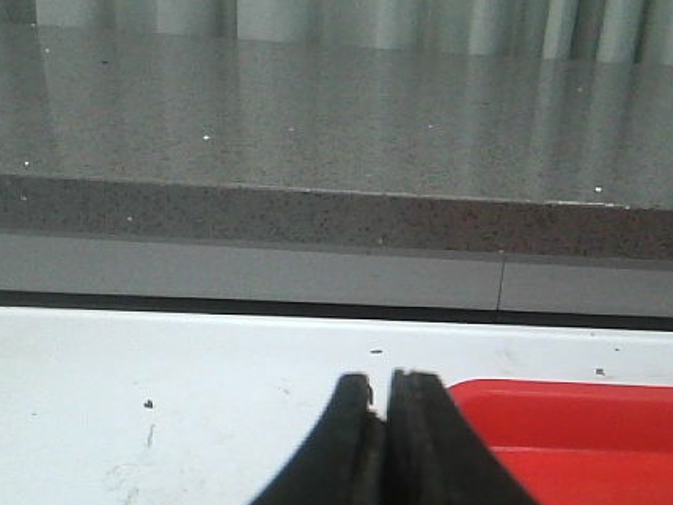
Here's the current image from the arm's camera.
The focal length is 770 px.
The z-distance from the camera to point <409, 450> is 97 millimetres.
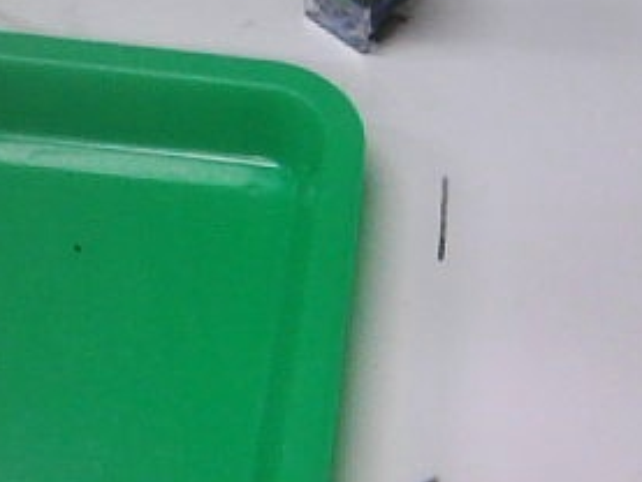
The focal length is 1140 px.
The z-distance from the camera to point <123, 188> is 409 millimetres.
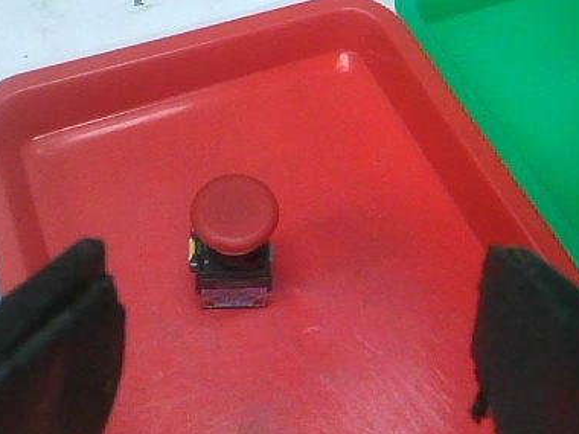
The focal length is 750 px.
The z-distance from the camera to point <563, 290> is 94 millimetres.
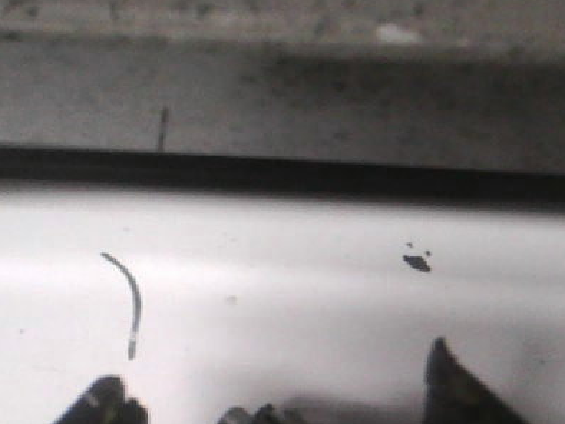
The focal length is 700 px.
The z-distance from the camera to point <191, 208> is 184 millimetres.
